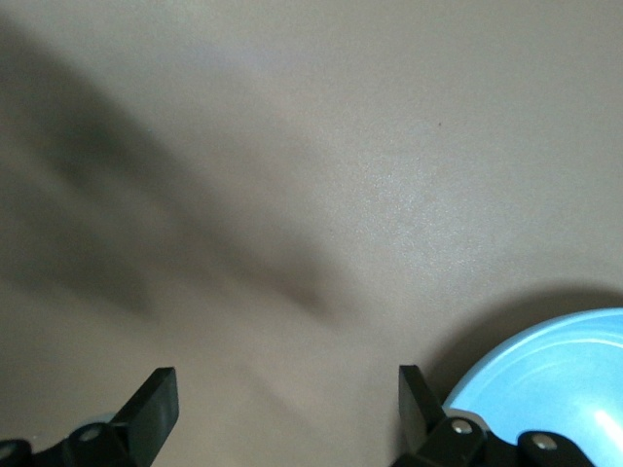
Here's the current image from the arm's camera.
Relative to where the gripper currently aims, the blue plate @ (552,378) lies 6 inches right and 1 inch down.
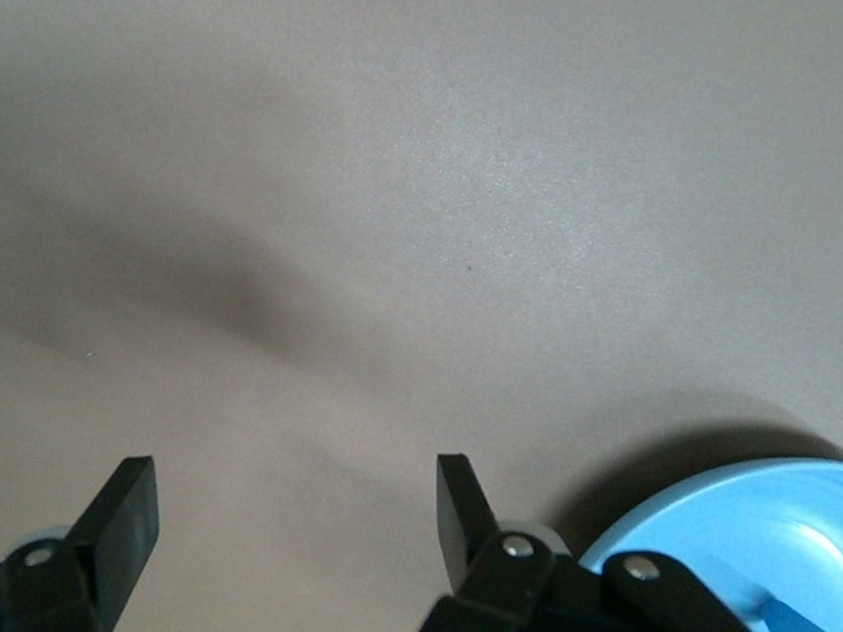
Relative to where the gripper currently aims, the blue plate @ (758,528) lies 7 inches right and 3 inches down.
